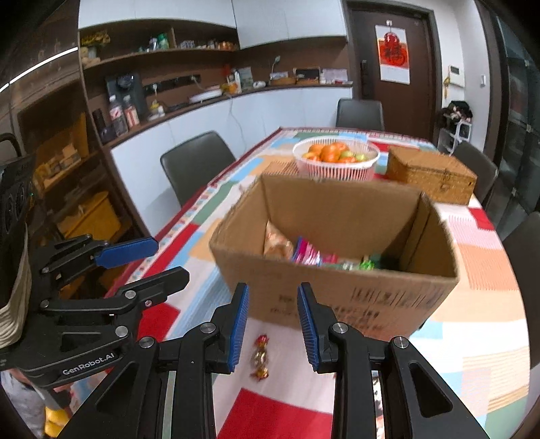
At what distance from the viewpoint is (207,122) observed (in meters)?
1.195

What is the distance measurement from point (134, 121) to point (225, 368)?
1.159 meters

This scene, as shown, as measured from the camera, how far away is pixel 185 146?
0.809 meters

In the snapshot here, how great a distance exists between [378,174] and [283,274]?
53.2cm

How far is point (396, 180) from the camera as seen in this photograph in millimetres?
460

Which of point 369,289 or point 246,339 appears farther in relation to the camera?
point 246,339

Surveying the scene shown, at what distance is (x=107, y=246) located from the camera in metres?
0.130

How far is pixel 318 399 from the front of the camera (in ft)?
0.593

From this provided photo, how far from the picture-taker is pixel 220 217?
1.585ft

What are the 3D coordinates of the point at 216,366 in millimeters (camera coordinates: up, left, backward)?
(-48, 21, -62)

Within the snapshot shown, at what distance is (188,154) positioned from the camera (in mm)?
819

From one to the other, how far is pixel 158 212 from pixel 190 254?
76.8 centimetres

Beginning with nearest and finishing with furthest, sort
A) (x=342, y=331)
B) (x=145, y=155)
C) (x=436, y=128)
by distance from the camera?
(x=342, y=331), (x=145, y=155), (x=436, y=128)

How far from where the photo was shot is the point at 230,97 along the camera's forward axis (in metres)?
1.329

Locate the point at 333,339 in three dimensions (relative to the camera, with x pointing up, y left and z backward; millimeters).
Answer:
(-41, -23, -71)

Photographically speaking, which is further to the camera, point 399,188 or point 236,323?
point 399,188

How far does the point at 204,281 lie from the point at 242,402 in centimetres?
21.2
